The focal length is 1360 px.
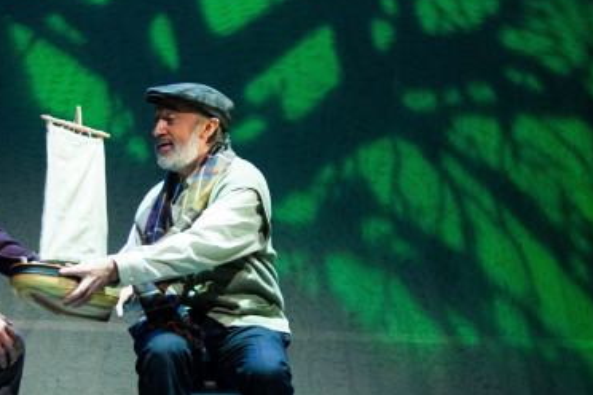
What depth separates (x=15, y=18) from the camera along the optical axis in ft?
14.8

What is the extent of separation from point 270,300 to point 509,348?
1625mm

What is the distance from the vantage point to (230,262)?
323 cm

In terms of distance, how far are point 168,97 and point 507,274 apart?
1.77 meters

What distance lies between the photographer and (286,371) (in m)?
3.08

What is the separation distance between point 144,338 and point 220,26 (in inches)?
67.5

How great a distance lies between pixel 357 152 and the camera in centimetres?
463

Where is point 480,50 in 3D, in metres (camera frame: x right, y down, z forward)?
(0.65, -0.52, 4.75)

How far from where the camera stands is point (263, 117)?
4596 millimetres

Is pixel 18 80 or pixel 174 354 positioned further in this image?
pixel 18 80

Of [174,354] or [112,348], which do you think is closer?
[174,354]

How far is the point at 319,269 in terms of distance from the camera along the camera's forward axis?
458cm

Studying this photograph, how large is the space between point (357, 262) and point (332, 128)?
462mm

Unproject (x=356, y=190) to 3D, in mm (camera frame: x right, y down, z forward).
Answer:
(204, -25, 4622)

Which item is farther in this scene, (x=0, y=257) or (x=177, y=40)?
(x=177, y=40)

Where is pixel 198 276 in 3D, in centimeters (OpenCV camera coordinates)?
(-23, 18, 323)

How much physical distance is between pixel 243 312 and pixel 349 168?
150 cm

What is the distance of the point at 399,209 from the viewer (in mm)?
4645

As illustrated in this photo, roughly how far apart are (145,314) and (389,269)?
1571 mm

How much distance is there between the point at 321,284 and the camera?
4575 millimetres

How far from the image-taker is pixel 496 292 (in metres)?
4.67
